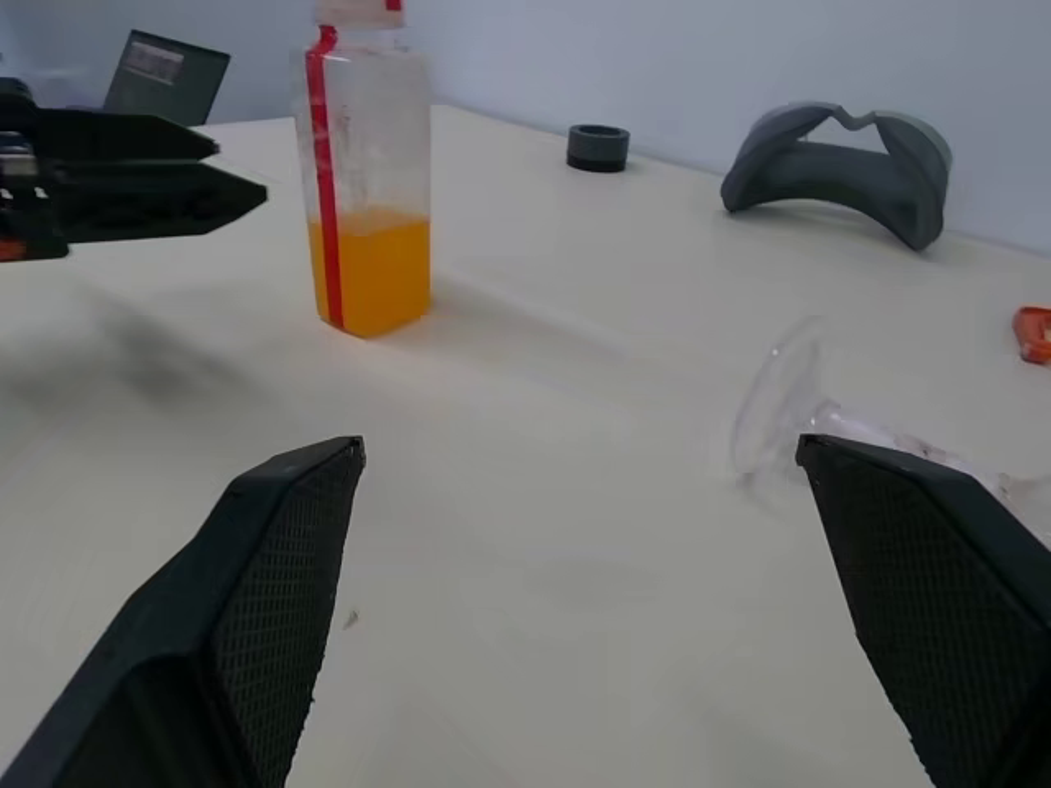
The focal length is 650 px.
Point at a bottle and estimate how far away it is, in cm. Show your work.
Location: (363, 114)
Edges: (302, 169), (429, 169)
Size in pixels = 429 - 302 = 127 px
Actual size ≈ 6.1 cm
Distance from the camera = focal length × actual size / size in pixels = 650 × 6.1 / 127 = 31.2 cm
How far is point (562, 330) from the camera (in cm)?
37.1
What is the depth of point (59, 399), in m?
0.279
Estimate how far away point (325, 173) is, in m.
0.295
